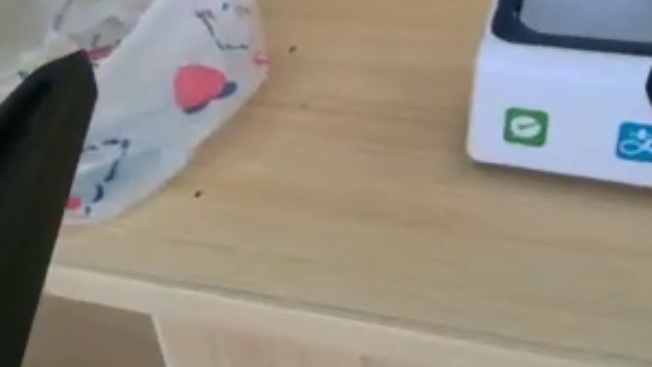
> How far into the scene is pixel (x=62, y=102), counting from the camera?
4.2 inches
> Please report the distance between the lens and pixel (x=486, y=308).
10.6 inches
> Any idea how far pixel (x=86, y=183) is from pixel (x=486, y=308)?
6.9 inches
